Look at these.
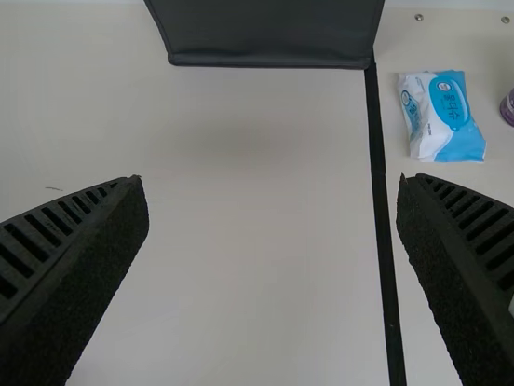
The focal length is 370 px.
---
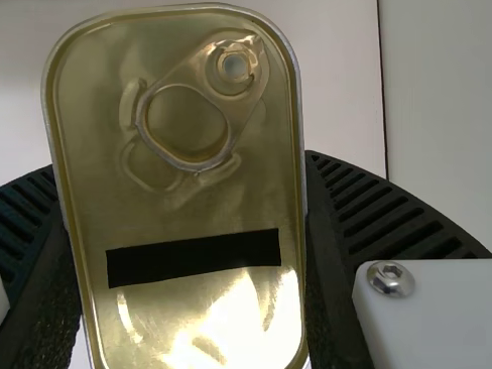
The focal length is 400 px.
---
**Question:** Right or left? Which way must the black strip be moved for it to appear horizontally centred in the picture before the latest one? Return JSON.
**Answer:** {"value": "left"}

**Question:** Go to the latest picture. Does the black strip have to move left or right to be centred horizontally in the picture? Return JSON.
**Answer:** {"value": "right"}

